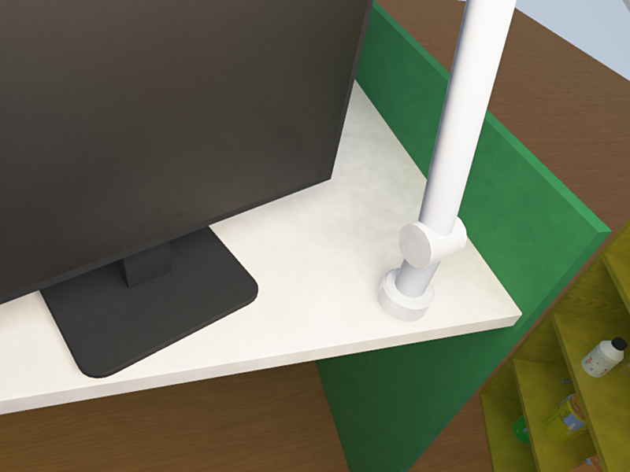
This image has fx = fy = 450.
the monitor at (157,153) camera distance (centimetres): 43
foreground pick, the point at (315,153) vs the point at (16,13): point at (16,13)
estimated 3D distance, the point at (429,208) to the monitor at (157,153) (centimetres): 28
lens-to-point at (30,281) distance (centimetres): 43
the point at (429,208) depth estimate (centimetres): 49
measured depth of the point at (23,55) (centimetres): 31
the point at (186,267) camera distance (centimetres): 58
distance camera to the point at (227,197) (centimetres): 54
